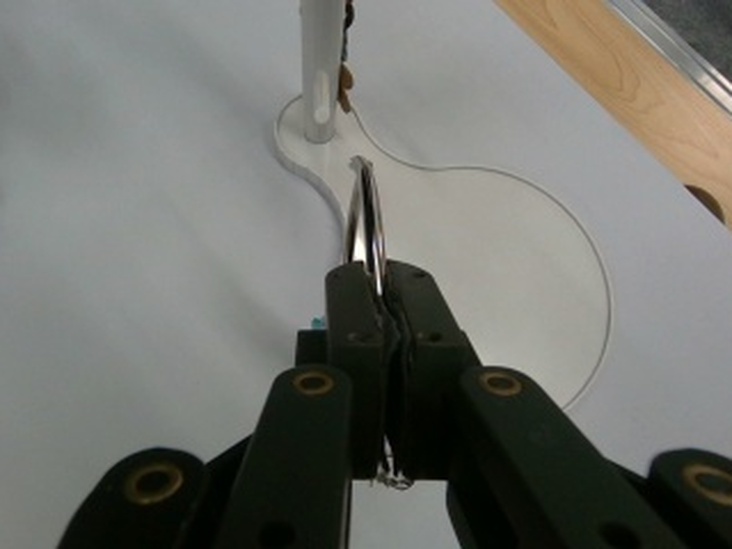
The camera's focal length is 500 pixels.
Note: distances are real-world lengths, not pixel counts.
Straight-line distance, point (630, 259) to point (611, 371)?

3.0 in

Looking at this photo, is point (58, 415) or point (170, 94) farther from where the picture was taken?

point (170, 94)

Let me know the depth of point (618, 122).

15.1 in

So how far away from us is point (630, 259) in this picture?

13.2 in

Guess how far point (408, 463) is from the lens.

3.2 in

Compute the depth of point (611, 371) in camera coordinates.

12.5 in

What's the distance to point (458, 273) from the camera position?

12.2 in

